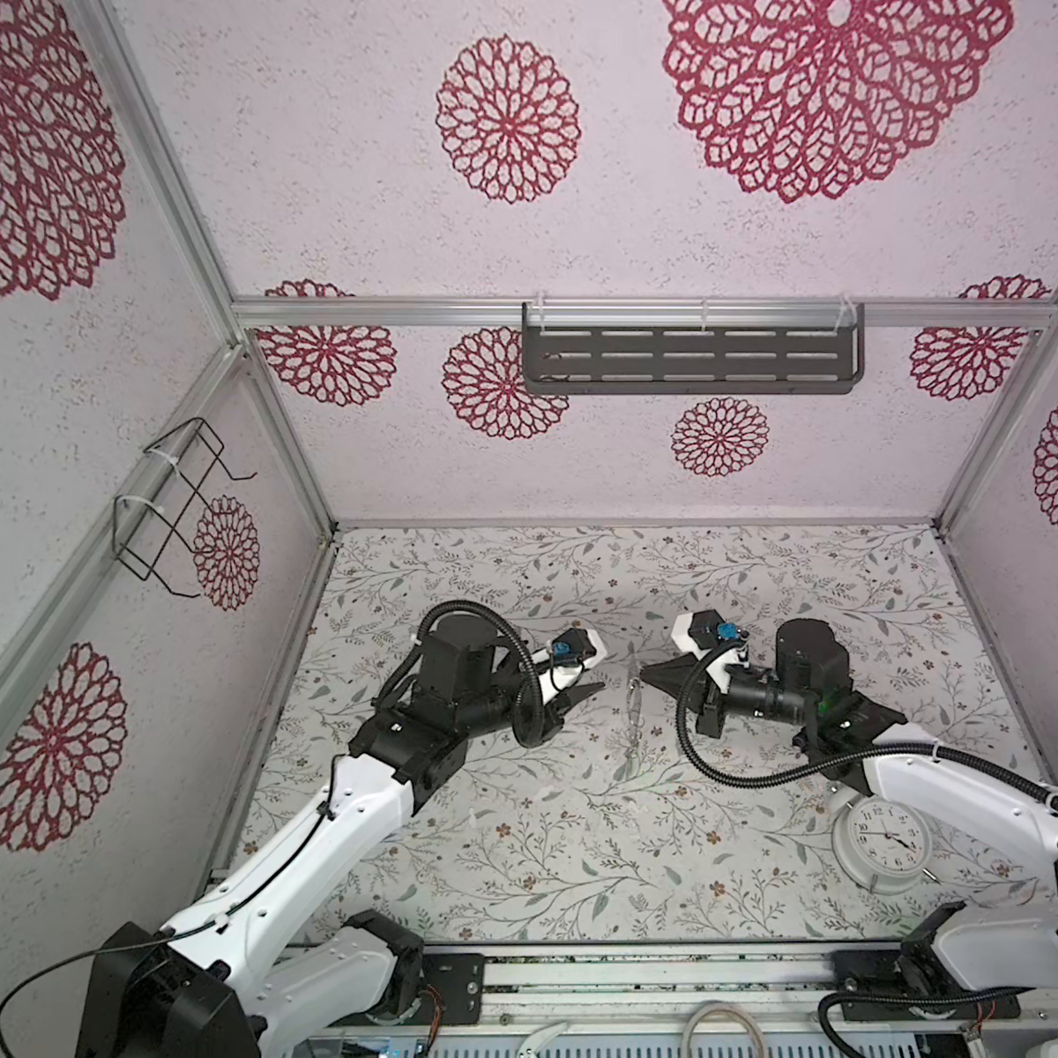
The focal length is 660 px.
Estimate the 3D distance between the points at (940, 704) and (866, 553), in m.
0.316
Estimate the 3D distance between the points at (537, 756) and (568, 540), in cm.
42.8
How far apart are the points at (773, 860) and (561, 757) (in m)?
0.318
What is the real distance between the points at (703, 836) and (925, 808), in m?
0.365
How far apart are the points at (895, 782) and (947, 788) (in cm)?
5.2
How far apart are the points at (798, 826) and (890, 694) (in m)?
0.273
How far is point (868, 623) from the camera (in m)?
1.097
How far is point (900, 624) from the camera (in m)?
1.091
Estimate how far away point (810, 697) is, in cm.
64.0
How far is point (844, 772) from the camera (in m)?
0.625
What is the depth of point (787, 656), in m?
0.635
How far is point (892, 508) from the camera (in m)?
1.269
